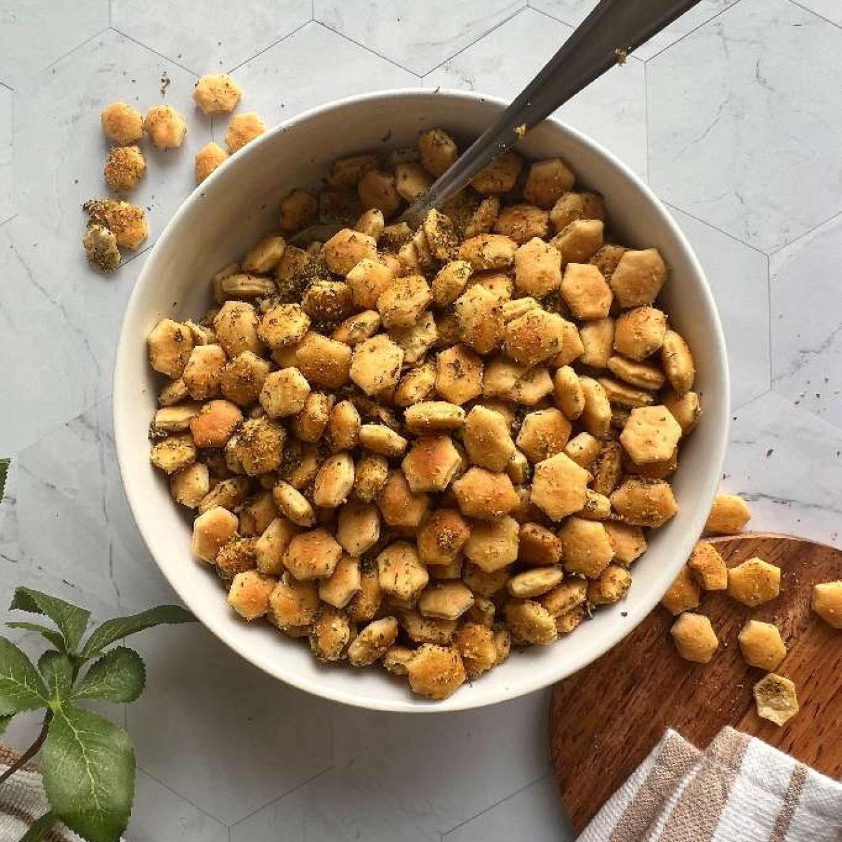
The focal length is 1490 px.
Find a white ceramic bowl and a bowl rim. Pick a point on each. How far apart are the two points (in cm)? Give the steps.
White ceramic bowl: pixel (257, 216), depth ~ 47.1 cm
Bowl rim: pixel (280, 668), depth ~ 44.7 cm
Difference across the image ~ 14.0 cm
Depth difference = 47.1 - 44.7 = 2.4 cm
Distance = sqrt(difference across the image**2 + depth difference**2) = sqrt(14.0**2 + 2.4**2) = 14.2 cm
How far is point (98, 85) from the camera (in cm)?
50.3
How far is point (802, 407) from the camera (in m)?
0.50
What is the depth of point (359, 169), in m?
0.47
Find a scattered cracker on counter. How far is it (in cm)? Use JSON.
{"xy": [120, 221], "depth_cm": 49.3}
